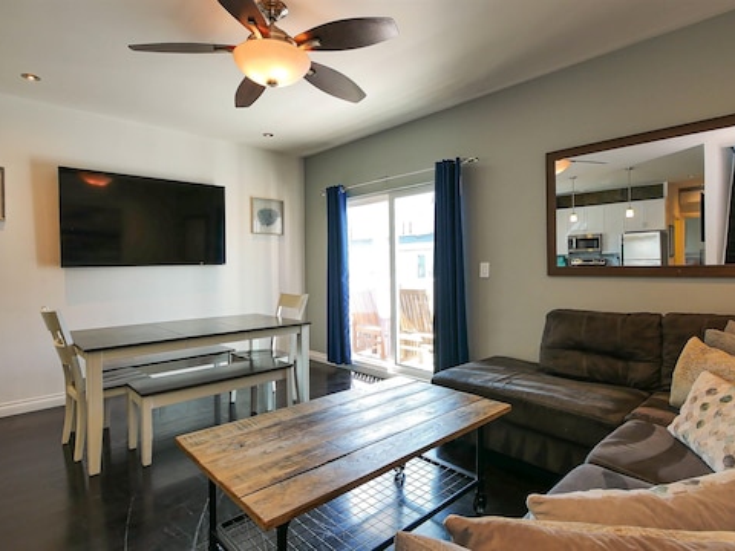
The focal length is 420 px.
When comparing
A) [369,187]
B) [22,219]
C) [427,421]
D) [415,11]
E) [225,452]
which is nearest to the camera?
[225,452]

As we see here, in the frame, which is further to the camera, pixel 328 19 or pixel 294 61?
pixel 328 19

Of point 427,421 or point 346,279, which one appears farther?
point 346,279

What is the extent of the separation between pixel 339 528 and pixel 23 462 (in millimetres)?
2079

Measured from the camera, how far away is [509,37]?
8.64ft

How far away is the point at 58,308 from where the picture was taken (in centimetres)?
361

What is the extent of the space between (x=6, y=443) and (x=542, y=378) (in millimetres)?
3608

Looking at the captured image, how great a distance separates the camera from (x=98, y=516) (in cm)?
201

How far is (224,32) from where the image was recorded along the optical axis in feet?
8.21

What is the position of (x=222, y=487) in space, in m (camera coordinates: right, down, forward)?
(-0.45, 0.66, 1.30)

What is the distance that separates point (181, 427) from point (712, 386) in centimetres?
318

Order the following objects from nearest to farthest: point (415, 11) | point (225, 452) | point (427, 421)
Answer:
point (225, 452) → point (427, 421) → point (415, 11)

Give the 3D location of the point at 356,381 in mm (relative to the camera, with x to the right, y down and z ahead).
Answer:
(-123, 1089, 4311)

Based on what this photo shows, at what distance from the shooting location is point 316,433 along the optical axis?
1703 mm

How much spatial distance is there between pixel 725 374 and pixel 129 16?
11.3ft

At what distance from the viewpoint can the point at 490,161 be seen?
3535 millimetres

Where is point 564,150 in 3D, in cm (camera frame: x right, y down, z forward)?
(142, -90, 309)

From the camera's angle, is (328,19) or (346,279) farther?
(346,279)

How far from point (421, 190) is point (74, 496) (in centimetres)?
350

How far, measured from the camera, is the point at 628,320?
2.63 m

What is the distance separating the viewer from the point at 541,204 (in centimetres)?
324

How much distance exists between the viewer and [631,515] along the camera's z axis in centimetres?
82

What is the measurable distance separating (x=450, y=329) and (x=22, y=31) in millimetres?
3545
